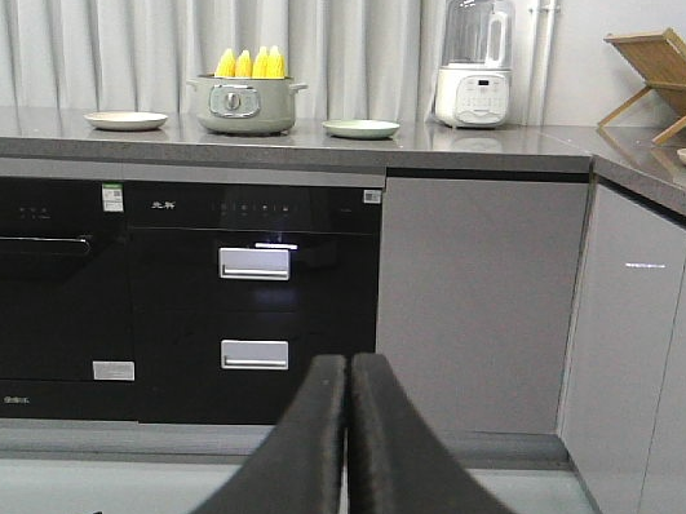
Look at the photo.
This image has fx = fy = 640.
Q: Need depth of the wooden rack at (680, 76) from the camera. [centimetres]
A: 162.6
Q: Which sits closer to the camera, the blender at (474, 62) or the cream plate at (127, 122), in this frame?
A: cream plate
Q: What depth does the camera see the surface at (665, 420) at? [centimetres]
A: 109.0
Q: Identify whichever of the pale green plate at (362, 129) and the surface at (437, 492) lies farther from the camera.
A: pale green plate at (362, 129)
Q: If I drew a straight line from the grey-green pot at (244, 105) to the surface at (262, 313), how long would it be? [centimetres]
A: 49.9
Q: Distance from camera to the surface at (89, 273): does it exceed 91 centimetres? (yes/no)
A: yes
